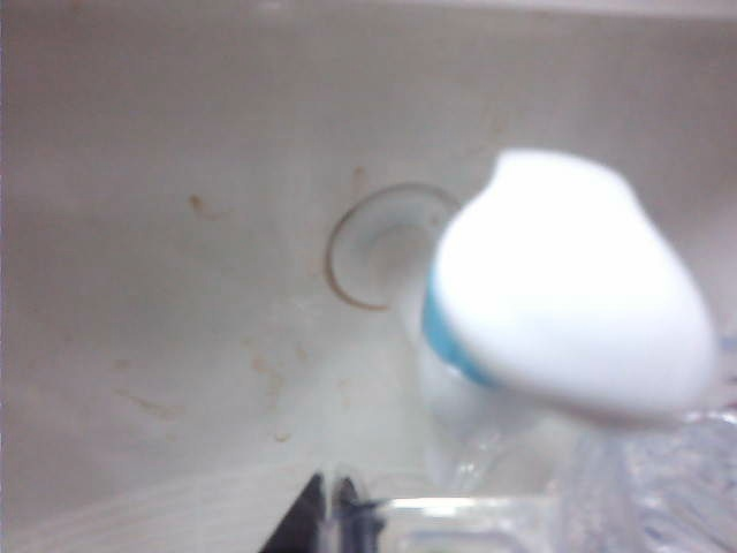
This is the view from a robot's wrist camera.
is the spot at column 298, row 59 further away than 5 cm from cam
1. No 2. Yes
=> 2
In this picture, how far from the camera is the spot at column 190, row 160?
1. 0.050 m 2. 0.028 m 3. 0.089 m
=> 3
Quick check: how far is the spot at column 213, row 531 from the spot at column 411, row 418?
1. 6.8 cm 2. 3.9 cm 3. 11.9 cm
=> 1
